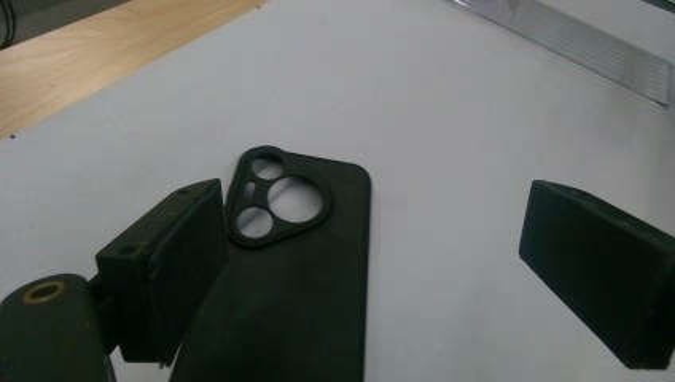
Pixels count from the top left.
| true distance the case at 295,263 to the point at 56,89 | 21.6 centimetres |
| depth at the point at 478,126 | 25.9 centimetres |
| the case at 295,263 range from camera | 16.7 centimetres |
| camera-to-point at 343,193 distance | 19.4 centimetres |
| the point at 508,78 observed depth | 29.9 centimetres |
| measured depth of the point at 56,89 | 23.8 centimetres |
